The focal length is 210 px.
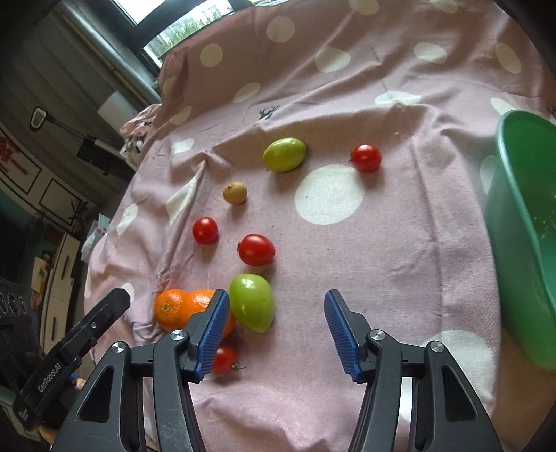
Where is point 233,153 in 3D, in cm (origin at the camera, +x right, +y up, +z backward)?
(-5.7, 11.0, -26.0)

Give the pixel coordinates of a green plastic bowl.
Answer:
(521,226)

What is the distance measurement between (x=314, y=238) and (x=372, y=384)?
0.136m

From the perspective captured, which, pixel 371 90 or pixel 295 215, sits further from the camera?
pixel 371 90

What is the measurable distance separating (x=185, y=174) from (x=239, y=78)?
306 mm

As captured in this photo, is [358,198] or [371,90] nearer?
[358,198]

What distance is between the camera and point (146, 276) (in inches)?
9.95

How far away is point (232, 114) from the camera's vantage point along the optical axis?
1.180 ft

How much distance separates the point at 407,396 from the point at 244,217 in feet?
0.709

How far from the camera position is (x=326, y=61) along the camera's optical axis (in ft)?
0.935

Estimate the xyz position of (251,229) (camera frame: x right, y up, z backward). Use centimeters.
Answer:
(-2.5, 0.8, -21.4)

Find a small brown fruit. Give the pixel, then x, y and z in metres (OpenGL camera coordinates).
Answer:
(235,193), at (-0.044, 0.047, -0.220)

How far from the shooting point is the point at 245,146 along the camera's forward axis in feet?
0.819

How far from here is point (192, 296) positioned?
6.16 inches

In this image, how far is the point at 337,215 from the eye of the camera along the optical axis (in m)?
0.180

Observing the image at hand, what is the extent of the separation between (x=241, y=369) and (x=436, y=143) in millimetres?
250

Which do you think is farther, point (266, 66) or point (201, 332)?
point (266, 66)

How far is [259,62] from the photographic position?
1.191 ft

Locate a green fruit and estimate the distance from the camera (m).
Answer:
(251, 302), 0.142 m

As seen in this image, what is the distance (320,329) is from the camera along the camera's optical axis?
0.143 metres
